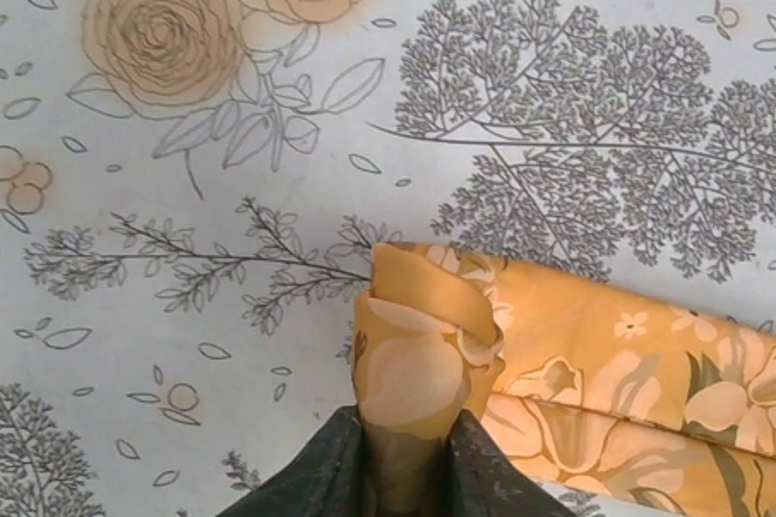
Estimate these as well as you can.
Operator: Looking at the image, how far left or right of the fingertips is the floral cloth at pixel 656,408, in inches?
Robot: Just about 2.6 inches to the right.
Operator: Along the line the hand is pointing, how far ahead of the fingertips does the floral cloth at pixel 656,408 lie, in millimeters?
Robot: Roughly 31 millimeters.
